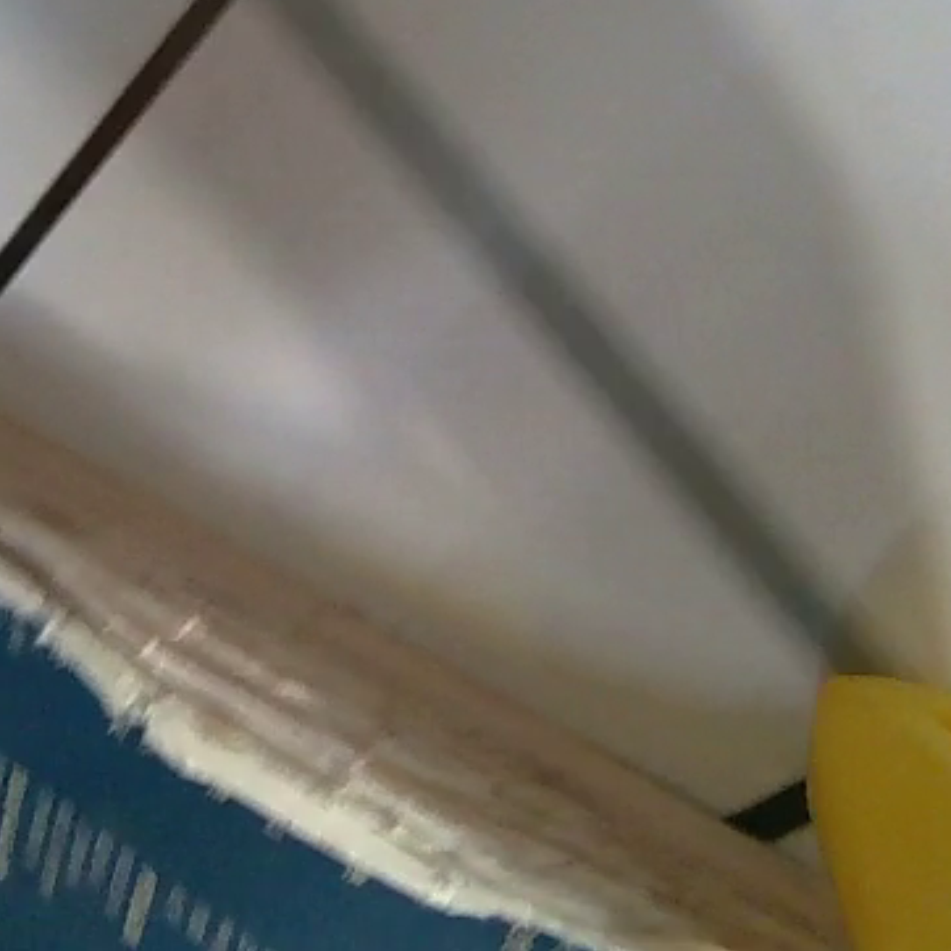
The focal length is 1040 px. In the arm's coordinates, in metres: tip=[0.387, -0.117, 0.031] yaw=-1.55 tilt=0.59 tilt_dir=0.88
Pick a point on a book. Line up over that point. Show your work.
Book: pixel (229, 778)
Spot straight below the gripper: (448, 674)
Error right in the image: about -0.020 m
Error up in the image: about -0.012 m
Image right, in the arm's axes = (cos(yaw), sin(yaw)) = (cos(-1.55), sin(-1.55)) = (0.021, -1.000)
Image up, in the arm's axes = (-sin(yaw), cos(yaw)) = (1.000, 0.021)
Move = error right * image right + error up * image up = -0.020 * (0.021, -1.000) + (-0.012) * (1.000, 0.021) = (-0.012, 0.020) m
Goal = tip + move = (0.387, -0.117) + (-0.012, 0.020) = (0.375, -0.097) m
Distance to move = sqrt((-0.012)^2 + 0.020^2) = 0.023 m
Lined up already (within 0.02 m)? 0.023 >= 0.02, so no
